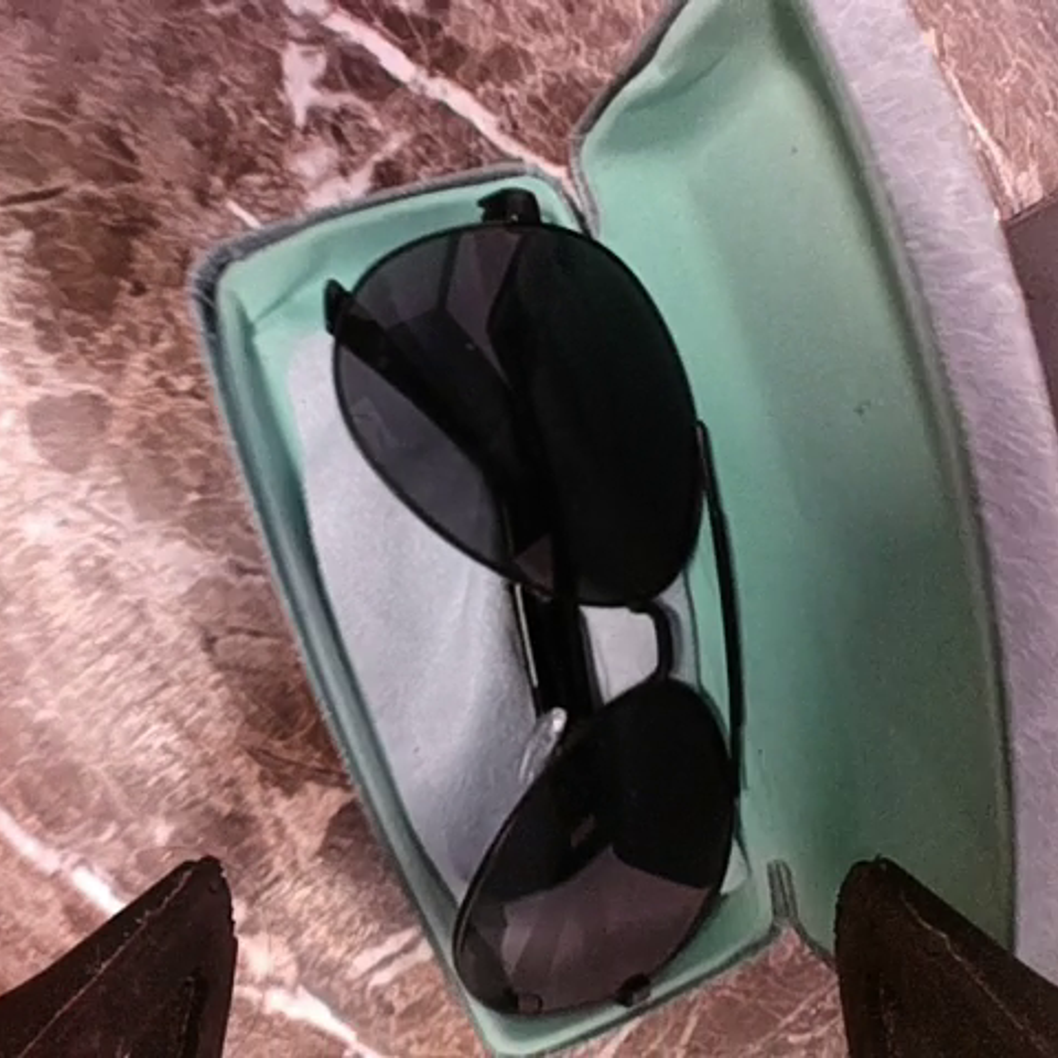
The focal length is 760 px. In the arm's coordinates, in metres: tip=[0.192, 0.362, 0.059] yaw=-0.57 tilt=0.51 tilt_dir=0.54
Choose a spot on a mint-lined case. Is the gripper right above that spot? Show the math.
Mint-lined case: at (776, 170)
Where the gripper would land: (514, 874)
Error right in the picture ≈ 0.031 m
Error up in the picture ≈ 0.101 m
Picture right, in the arm's axes = (cos(yaw), sin(yaw)) = (cos(-0.57), sin(-0.57)) = (0.842, -0.540)
Picture up, in the arm's axes = (-sin(yaw), cos(yaw)) = (0.540, 0.842)
Move = error right × picture right + error up × picture up = 0.031 × (0.842, -0.540) + 0.101 × (0.540, 0.842) = (0.081, 0.068) m
New position = tip + move = (0.192, 0.362) + (0.081, 0.068) = (0.273, 0.430) m
Distance to move = √(0.081² + 0.068²) = 0.106 m
Lined up (within 0.02 m)? 0.106 ≥ 0.02, so no
